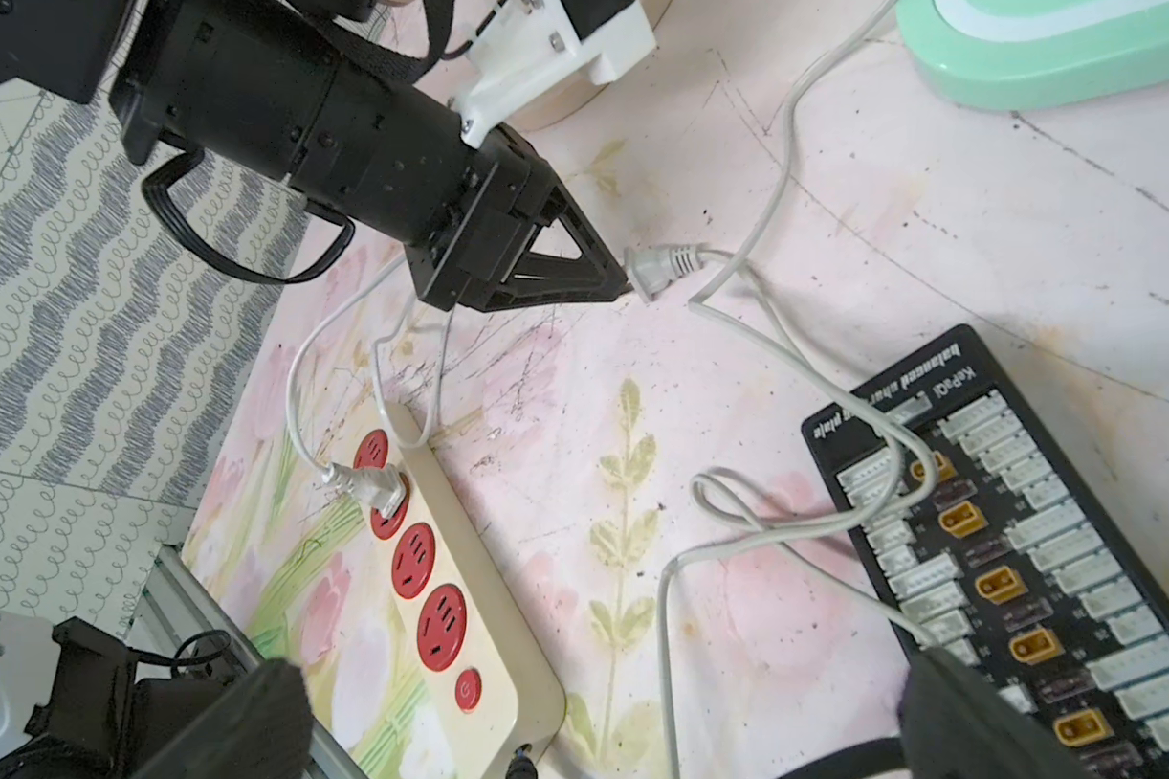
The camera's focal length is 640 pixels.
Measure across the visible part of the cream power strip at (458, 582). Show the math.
Physical size: about 5.9 cm
Edges: (396, 606), (496, 568)
Apparent size = sqrt((496 - 396)^2 + (606 - 568)^2) = 107 px
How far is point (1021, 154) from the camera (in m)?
0.243
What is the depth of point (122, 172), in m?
0.667
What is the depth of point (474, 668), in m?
0.296
